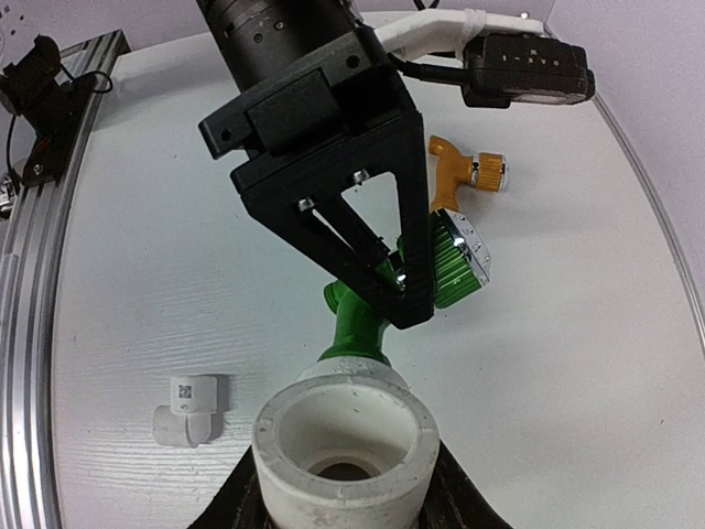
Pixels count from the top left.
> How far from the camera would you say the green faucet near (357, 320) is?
~14.8 cm.
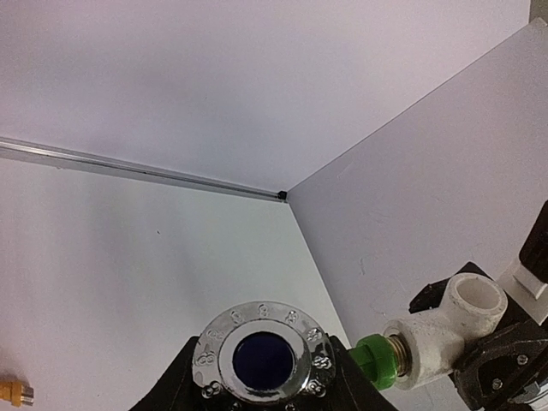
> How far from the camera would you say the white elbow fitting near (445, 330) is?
~10.7 cm.
